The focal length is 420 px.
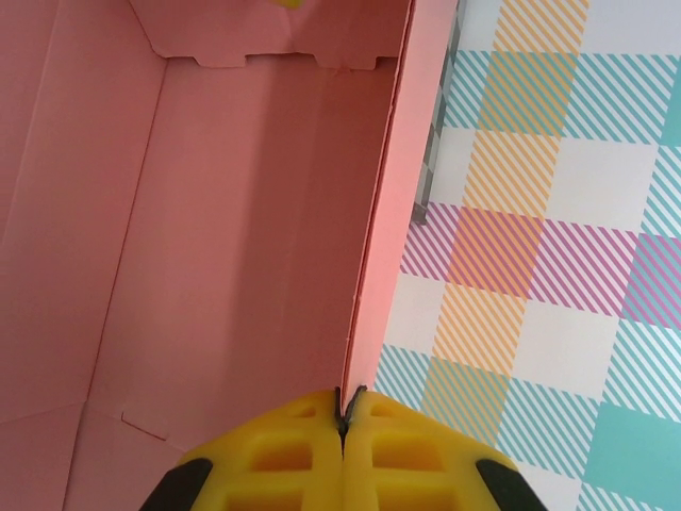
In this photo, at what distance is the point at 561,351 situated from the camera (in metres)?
0.439

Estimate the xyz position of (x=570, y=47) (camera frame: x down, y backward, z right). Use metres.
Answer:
(-0.220, -0.435, 0.247)

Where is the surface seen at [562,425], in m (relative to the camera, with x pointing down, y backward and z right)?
(0.178, -0.439, 0.240)

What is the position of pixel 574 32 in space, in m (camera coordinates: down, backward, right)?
(-0.235, -0.434, 0.250)

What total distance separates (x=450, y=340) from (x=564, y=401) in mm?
131

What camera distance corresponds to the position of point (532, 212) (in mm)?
448

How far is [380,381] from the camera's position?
50.5 centimetres

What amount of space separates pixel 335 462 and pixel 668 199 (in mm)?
482

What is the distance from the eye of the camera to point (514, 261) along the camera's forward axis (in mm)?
454

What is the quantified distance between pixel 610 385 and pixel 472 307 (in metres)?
0.154

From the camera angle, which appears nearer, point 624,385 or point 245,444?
point 245,444

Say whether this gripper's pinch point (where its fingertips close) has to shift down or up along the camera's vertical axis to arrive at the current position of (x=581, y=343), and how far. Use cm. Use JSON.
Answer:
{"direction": "down", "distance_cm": 5.5}

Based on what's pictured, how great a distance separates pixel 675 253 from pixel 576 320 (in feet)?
0.362

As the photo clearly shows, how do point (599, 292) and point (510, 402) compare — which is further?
point (510, 402)

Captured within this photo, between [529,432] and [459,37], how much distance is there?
1.463 feet

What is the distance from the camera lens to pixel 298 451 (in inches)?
2.75

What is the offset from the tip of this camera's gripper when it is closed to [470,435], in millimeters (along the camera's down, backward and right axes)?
(168, -378, 152)

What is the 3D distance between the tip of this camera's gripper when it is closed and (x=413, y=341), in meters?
0.414

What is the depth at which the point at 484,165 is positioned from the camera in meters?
0.464

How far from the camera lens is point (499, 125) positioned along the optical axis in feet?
1.506

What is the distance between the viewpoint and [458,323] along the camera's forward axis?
475mm

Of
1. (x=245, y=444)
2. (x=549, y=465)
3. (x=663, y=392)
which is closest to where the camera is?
(x=245, y=444)

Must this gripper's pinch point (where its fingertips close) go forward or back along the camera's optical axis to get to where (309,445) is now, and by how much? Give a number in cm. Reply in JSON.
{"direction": "back", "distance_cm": 2.5}

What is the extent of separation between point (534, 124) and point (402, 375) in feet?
1.042

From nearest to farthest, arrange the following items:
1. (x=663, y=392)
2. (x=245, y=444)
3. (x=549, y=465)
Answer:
(x=245, y=444)
(x=663, y=392)
(x=549, y=465)

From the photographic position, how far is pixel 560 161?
0.439 meters
